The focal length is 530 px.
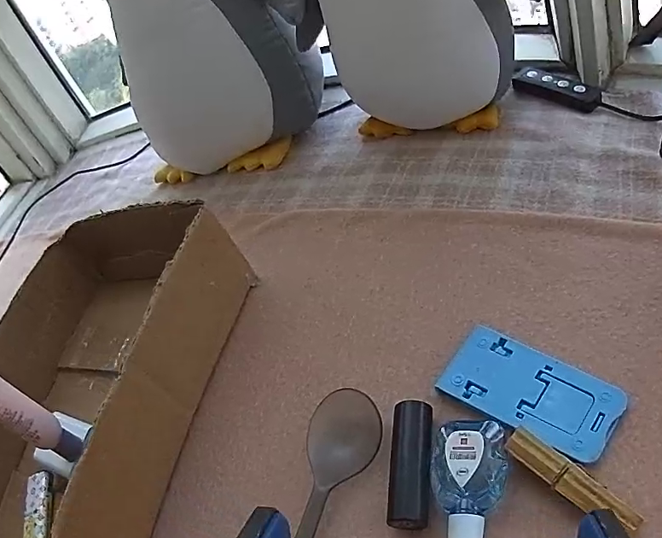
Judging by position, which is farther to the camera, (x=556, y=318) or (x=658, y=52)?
(x=658, y=52)

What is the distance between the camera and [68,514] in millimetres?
189

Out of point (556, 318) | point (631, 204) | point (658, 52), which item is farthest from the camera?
point (658, 52)

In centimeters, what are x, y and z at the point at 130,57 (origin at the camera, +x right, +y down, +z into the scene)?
(-17.3, -18.3, 40.1)

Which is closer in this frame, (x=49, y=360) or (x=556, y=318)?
(x=556, y=318)

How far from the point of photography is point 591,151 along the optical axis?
29.8cm

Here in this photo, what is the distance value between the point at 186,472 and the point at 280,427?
0.058 metres

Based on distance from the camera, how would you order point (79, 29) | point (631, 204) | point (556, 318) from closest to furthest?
point (556, 318) < point (631, 204) < point (79, 29)

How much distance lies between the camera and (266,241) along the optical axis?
1.150ft

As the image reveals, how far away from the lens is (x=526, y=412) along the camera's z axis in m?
0.196

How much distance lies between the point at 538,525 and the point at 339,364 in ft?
0.409

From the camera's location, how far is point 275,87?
0.391m

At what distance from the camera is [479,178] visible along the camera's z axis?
0.316 metres

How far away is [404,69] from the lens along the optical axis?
13.08 inches

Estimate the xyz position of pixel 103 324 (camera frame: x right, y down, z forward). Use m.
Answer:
(-0.168, 0.032, 0.361)

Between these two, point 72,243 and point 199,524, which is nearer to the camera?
point 199,524

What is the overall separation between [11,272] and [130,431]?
17.24 inches

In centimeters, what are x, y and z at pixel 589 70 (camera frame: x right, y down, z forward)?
(17.8, -15.5, 33.6)

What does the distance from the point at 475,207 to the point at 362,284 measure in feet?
0.264

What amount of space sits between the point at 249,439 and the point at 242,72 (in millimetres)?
270

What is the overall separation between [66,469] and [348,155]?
282 millimetres

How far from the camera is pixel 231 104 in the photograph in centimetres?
39.8

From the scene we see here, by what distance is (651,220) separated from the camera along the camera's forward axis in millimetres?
246
